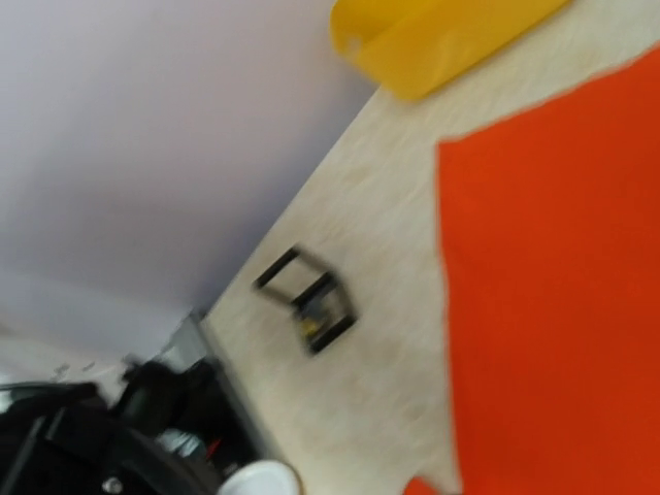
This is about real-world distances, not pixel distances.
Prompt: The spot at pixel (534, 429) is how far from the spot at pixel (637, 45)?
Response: That's roughly 38.7 centimetres.

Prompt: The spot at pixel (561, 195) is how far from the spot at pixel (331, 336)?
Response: That's roughly 27.4 centimetres.

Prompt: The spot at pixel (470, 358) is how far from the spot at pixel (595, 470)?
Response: That's roughly 14.2 centimetres.

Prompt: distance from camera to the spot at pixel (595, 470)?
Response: The depth is 32.2 centimetres.

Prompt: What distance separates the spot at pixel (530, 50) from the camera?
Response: That's 56.8 centimetres.

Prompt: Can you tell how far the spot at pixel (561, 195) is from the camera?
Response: Somewhere near 45.0 centimetres.

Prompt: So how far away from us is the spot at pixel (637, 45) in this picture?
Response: Close to 46.4 centimetres.

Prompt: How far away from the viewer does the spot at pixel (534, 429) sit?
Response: About 36.8 centimetres.

